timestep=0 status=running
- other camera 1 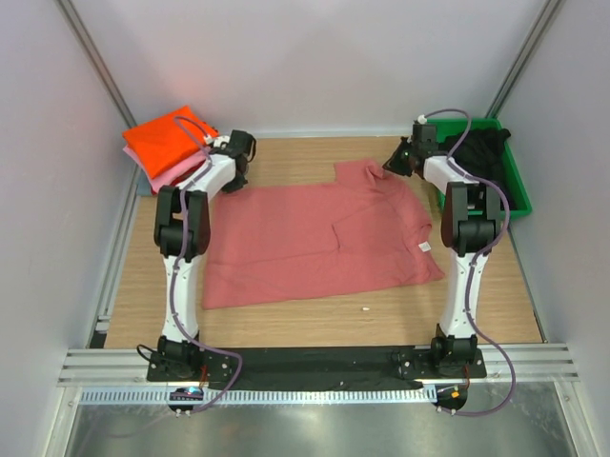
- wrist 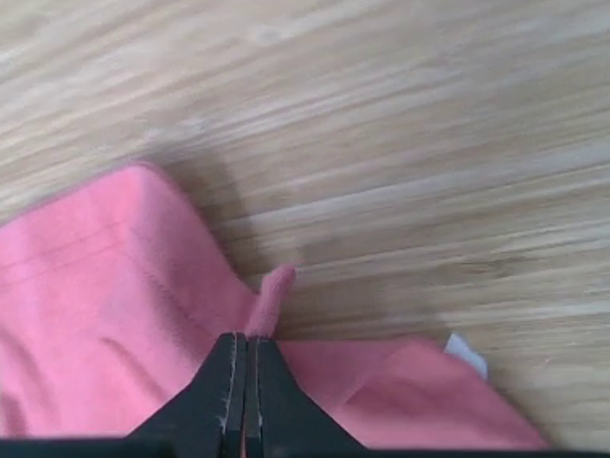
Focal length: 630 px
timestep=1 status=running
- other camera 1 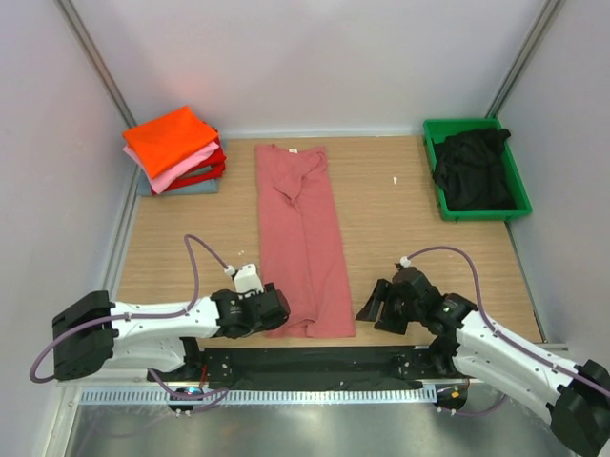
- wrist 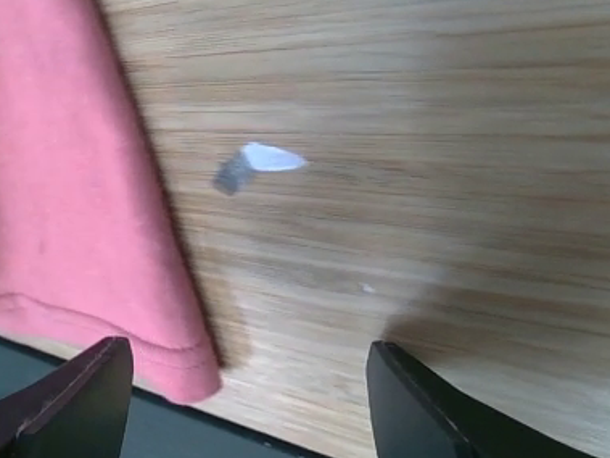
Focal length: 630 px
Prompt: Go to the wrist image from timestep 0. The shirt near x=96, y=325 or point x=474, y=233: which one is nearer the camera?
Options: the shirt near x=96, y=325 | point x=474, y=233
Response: point x=474, y=233

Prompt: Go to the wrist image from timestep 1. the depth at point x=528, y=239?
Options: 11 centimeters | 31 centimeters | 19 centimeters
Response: 11 centimeters

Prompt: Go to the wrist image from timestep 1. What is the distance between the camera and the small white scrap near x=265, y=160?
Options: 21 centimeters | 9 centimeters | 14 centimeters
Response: 14 centimeters

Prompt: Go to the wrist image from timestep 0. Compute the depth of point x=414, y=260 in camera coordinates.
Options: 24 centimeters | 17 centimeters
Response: 17 centimeters

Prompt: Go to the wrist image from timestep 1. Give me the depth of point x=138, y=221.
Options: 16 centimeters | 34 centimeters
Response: 16 centimeters

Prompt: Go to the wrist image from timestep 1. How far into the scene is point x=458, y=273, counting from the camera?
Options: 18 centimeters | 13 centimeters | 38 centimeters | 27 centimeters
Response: 13 centimeters

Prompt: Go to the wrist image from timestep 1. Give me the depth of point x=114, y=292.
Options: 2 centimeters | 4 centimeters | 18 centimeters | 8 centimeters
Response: 18 centimeters

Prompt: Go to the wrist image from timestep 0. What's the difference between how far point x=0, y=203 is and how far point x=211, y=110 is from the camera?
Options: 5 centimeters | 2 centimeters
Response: 5 centimeters

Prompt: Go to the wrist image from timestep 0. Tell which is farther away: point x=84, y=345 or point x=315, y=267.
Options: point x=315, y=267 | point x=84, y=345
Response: point x=84, y=345

